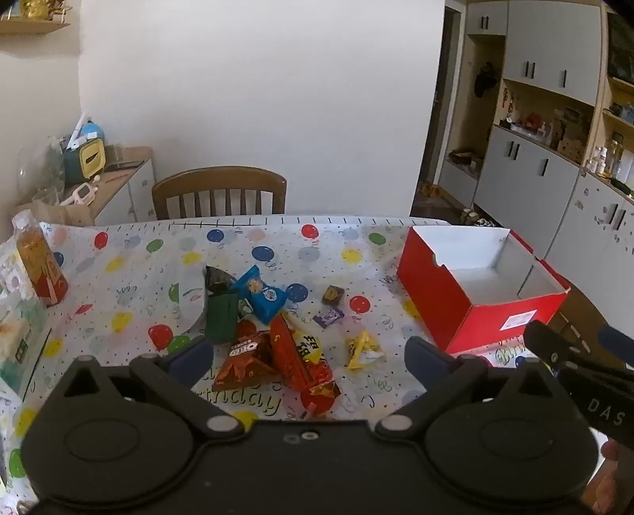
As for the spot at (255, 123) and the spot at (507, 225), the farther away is the spot at (507, 225).
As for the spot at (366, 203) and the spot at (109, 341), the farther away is the spot at (366, 203).
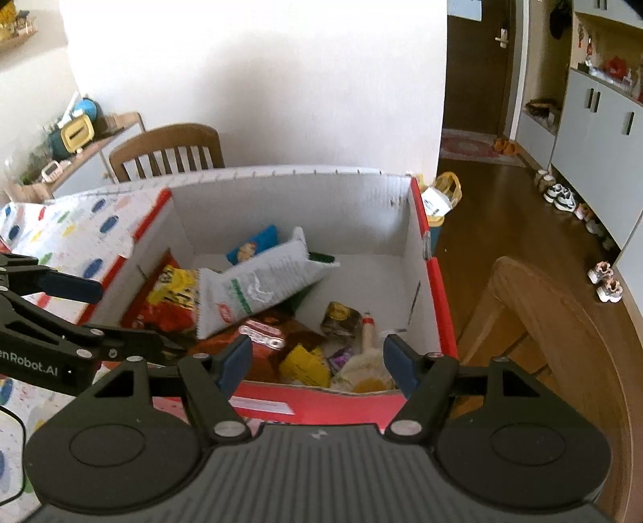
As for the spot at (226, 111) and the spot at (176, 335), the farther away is the spot at (226, 111).
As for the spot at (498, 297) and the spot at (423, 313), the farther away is the spot at (498, 297).
